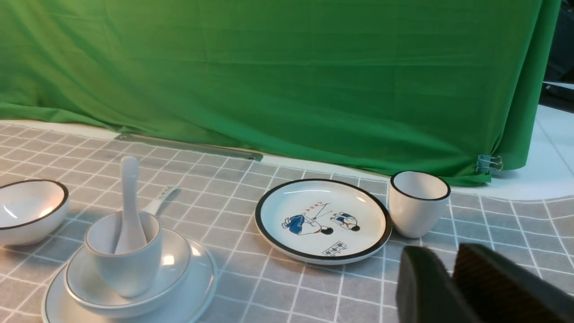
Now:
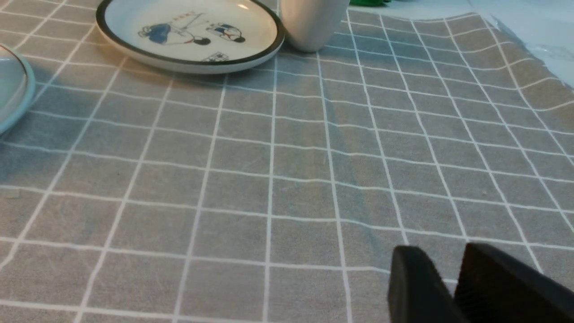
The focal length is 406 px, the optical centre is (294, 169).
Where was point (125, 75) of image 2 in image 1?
[272, 262]
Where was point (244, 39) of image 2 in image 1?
[359, 228]
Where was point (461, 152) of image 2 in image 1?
out of view
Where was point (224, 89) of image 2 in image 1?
[342, 276]
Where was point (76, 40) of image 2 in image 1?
[240, 230]
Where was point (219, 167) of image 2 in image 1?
out of view
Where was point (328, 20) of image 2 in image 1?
[428, 219]
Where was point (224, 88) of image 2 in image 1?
[343, 275]
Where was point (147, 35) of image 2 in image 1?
[288, 226]
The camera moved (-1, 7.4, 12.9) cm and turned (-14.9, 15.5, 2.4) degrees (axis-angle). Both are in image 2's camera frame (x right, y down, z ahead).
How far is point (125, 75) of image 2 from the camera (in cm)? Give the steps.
Match in image 1: (272, 262)
Lens distortion: small
Corrected for the turn = (272, 262) rotated by (14.9, -15.5, -2.4) degrees = (161, 159)
Disparity in y = 159 - 75 = 84 px
Pixels from centre = 159 - 169 = -10 px
Depth = (focal length · move down - pixels from centre · move ahead) / disparity = (406 · 7.4 - (-10) · 12.9) / 84 = (3004.4 - (-129)) / 84 = 3133.4 / 84 = 37.3 cm
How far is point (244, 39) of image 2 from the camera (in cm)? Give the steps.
Match in image 1: (359, 228)
Lens distortion: small
Corrected for the turn = (359, 228) rotated by (14.9, -15.5, -2.4) degrees = (248, 121)
Disparity in y = 121 - 39 = 82 px
Pixels from centre = 121 - 169 = -48 px
Depth = (focal length · move down - pixels from centre · move ahead) / disparity = (406 · 7.4 - (-48) · 12.9) / 82 = (3004.4 - (-619.2)) / 82 = 3623.6 / 82 = 44.2 cm
